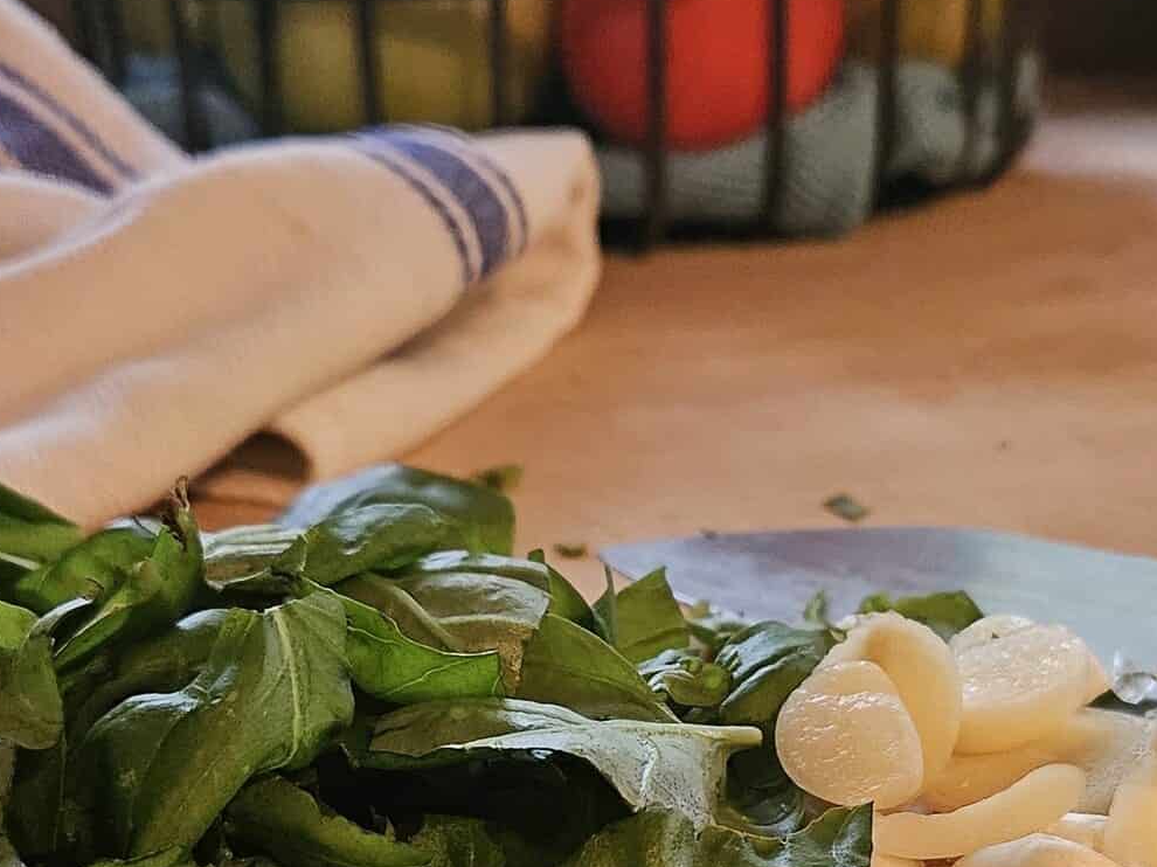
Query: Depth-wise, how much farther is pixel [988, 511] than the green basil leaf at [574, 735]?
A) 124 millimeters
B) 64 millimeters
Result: A
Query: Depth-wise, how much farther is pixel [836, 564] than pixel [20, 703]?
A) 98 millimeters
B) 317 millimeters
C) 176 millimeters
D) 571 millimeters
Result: A
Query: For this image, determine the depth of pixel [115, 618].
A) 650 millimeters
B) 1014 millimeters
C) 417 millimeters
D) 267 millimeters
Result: D
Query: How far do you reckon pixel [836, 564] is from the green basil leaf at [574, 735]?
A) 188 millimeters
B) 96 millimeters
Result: B
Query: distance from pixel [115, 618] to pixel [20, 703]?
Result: 17 millimeters.
